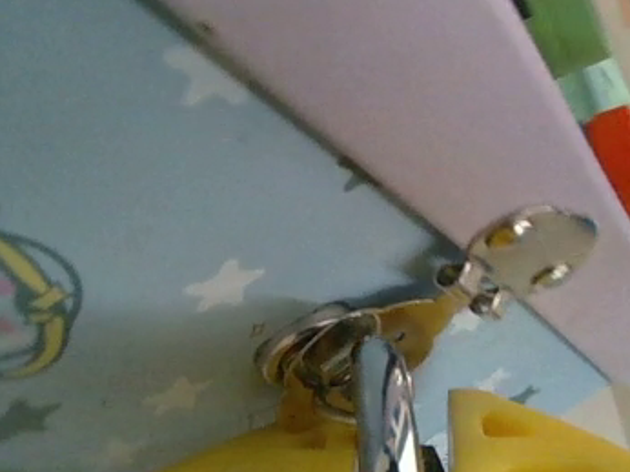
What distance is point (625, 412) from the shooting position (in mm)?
667

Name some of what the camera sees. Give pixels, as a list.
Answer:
- key (385,451)

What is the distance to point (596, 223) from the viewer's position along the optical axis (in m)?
0.103

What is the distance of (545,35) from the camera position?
293 mm

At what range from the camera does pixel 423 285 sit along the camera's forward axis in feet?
0.315
